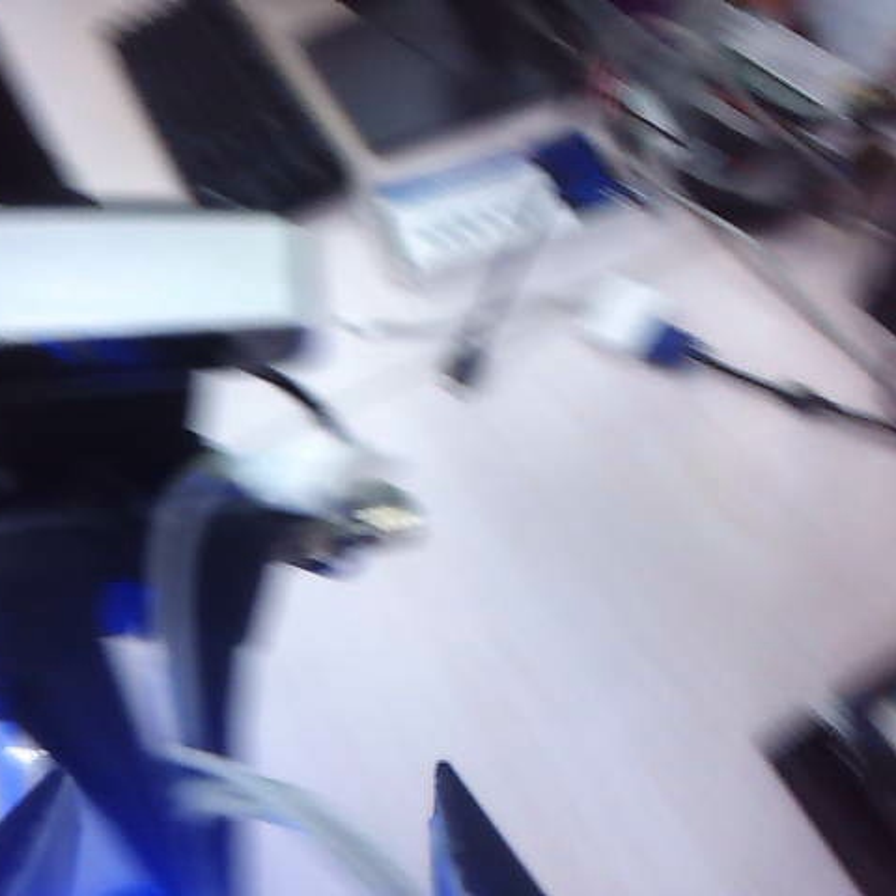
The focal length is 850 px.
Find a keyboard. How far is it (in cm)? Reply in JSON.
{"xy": [245, 144], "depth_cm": 77.8}
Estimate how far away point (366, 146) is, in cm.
79.6
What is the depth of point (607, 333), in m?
0.622
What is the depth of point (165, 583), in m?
0.193
